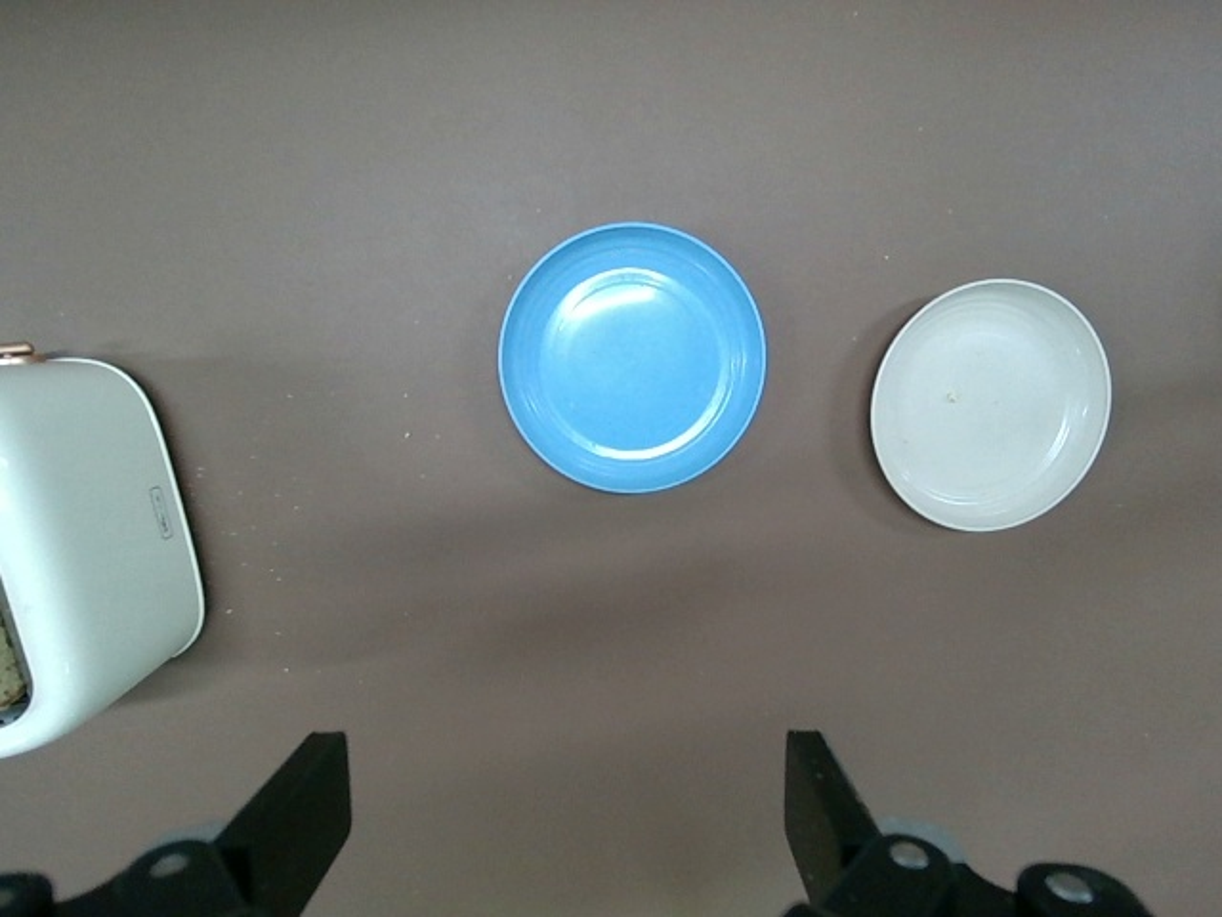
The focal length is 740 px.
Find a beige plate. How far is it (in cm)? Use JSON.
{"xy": [991, 405], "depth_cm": 59.2}
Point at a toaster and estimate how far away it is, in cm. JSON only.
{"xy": [86, 554], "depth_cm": 43.3}
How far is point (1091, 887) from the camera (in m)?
0.093
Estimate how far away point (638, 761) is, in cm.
62.4
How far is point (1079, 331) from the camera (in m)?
0.580
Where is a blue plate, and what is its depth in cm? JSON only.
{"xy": [632, 360], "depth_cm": 56.2}
